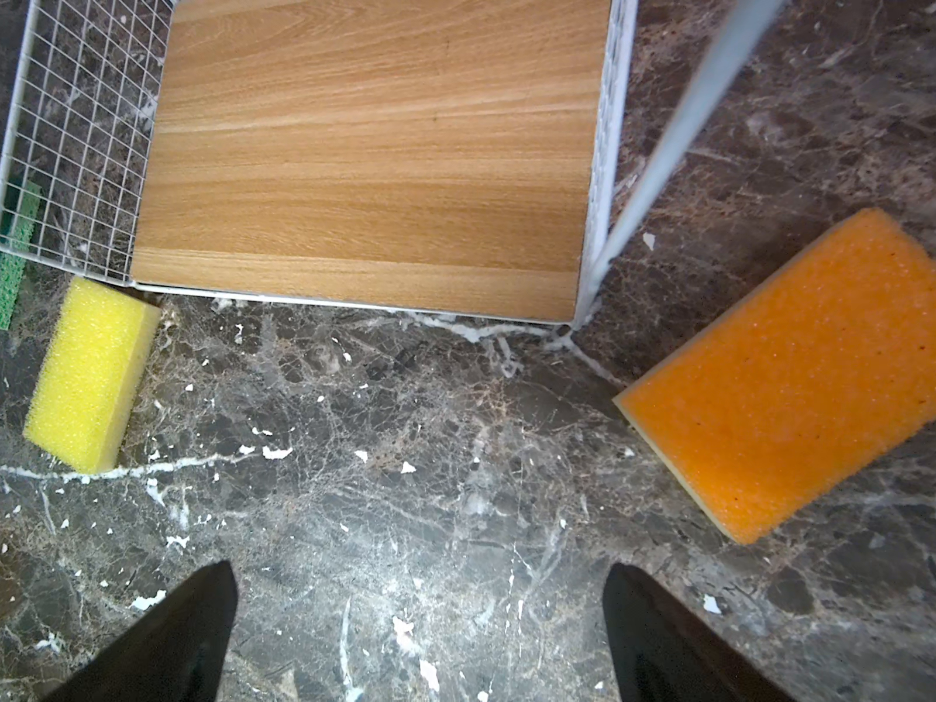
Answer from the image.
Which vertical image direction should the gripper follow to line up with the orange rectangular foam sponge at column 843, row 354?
up
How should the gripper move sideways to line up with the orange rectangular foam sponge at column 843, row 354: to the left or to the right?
right
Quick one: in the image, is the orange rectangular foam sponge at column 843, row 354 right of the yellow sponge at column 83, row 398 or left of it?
right
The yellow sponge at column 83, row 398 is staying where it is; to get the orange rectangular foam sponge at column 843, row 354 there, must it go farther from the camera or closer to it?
farther
